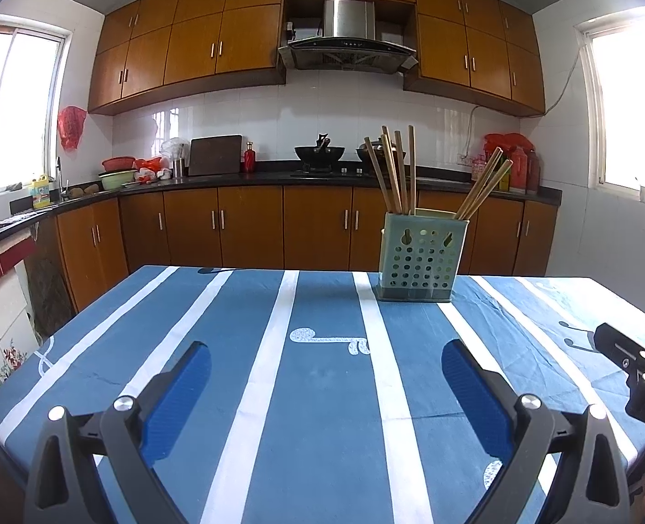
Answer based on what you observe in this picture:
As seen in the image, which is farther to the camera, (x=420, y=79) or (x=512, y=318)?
(x=420, y=79)

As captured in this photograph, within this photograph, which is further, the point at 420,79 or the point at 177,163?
the point at 177,163

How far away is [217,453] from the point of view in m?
0.175

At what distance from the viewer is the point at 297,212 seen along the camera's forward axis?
1518 mm

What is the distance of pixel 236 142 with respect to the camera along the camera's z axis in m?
1.863

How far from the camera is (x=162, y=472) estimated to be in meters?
0.145

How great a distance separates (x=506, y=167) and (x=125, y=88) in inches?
92.05

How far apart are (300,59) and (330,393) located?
6.433ft

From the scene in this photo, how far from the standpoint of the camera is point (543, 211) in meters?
1.480

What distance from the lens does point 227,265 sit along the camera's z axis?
162.2 centimetres

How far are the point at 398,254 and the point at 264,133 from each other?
1.832 metres

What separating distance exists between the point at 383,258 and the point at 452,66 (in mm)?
1778

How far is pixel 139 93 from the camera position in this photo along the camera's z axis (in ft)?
4.677

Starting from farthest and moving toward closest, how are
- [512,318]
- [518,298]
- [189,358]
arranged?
1. [518,298]
2. [512,318]
3. [189,358]

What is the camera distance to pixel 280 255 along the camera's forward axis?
1.604 meters

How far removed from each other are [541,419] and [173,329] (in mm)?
393

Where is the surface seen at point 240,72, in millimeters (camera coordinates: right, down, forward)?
(-528, -1213, 1446)

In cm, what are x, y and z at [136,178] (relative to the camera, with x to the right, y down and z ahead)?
(-146.4, -66.3, 178.1)

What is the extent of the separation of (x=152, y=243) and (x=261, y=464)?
1773 mm

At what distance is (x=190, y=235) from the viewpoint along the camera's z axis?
1.557 metres

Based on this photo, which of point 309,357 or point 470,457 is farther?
point 309,357

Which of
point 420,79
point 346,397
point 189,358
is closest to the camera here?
point 189,358

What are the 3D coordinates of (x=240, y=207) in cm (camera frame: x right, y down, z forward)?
(-45.9, -30.3, 150.4)
